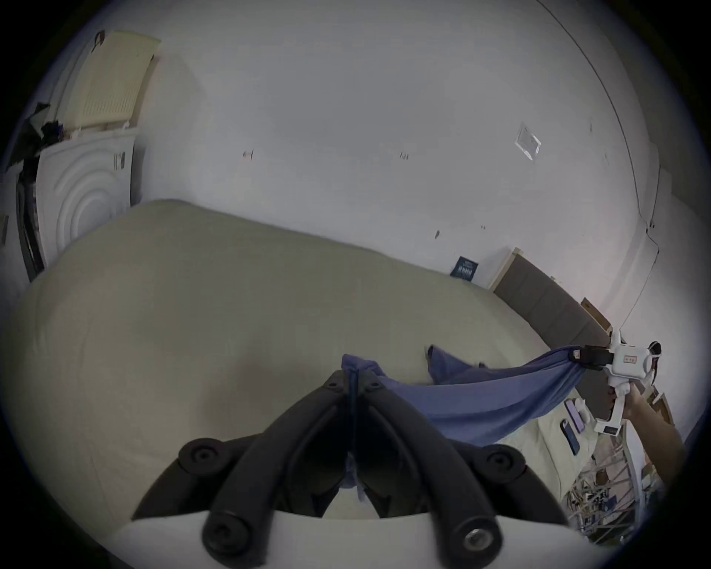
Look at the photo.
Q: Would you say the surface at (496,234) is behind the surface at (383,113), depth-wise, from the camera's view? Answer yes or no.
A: yes
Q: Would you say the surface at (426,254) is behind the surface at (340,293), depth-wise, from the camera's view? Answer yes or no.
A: yes
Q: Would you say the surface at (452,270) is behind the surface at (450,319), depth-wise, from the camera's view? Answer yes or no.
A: yes
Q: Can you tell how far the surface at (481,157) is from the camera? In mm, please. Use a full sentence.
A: The camera's distance to the surface at (481,157) comes out to 816 millimeters.
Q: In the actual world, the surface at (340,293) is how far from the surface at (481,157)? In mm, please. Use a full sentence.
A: The vector from the surface at (340,293) to the surface at (481,157) has a length of 984 millimeters.
